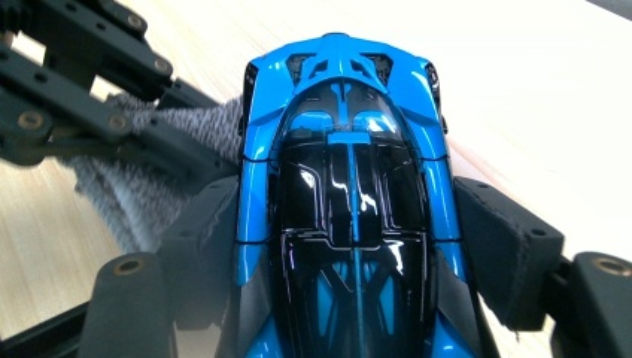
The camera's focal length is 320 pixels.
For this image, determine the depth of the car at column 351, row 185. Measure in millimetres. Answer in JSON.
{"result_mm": 79}
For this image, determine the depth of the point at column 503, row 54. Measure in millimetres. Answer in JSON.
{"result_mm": 270}
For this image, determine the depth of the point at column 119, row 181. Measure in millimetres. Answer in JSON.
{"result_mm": 128}
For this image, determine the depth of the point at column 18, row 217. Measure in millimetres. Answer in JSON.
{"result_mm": 209}
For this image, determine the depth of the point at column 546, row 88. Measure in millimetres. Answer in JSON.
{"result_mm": 251}
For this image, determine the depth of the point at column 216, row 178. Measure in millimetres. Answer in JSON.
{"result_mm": 127}
